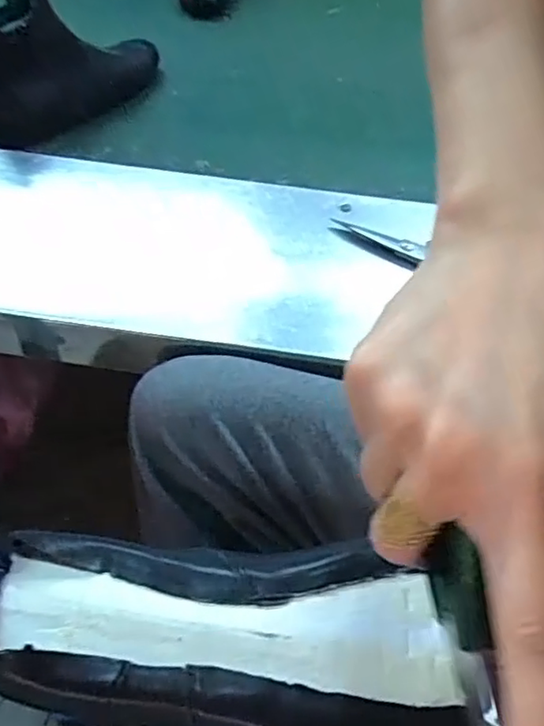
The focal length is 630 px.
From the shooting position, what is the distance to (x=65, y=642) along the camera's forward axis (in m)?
0.261

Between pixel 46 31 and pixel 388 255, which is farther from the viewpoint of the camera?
pixel 46 31

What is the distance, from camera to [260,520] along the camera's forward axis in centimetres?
50.1

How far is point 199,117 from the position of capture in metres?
0.850

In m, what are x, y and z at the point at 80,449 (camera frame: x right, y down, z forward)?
(-0.301, 0.136, 1.025)

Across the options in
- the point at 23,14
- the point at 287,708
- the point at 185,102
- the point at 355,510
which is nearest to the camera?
the point at 287,708

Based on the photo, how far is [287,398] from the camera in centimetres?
48.1

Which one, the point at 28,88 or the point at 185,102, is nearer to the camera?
the point at 28,88

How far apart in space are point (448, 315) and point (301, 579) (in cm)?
14.5

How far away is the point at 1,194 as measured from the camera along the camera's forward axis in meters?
0.669

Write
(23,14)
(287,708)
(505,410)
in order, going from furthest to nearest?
(23,14)
(287,708)
(505,410)

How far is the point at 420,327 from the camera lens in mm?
191

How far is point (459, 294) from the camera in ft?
0.626

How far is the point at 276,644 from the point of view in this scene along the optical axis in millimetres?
257

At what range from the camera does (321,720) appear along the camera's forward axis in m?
0.243

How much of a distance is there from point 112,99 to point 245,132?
0.171 meters

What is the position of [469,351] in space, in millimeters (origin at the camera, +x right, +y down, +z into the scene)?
(57, -3, 179)

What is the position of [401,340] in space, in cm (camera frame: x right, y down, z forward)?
(4.0, -0.7, 19.1)

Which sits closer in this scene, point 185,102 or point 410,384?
point 410,384

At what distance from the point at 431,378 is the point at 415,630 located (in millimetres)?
138

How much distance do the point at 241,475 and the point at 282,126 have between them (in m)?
0.551

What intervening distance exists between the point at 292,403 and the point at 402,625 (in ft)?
0.760

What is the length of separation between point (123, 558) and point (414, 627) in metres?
0.129
